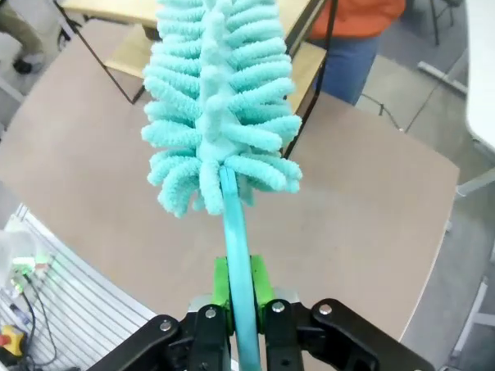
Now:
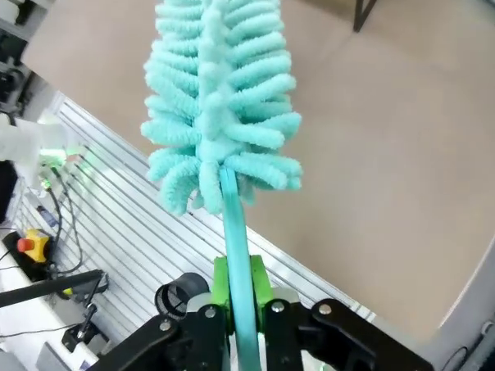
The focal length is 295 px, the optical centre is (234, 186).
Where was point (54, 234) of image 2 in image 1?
[28, 331]
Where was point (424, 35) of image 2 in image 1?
[338, 165]
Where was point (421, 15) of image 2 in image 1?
[337, 145]
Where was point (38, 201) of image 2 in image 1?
[10, 300]
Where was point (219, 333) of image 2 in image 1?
on the gripper
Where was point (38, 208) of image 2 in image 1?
[11, 306]
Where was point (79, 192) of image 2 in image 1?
[49, 296]
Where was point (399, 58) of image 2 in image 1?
[315, 191]
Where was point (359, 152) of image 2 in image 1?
[281, 275]
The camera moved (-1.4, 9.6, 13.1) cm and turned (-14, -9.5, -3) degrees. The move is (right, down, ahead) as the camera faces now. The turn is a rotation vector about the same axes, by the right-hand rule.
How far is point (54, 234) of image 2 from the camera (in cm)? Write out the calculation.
Same point in image 1: (28, 331)
Lens distortion: too large to triangulate
Estimated depth ≈ 74.7 cm
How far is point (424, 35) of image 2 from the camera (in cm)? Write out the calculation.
Same point in image 1: (338, 165)
Lens distortion: too large to triangulate
Estimated depth ≈ 39.2 cm
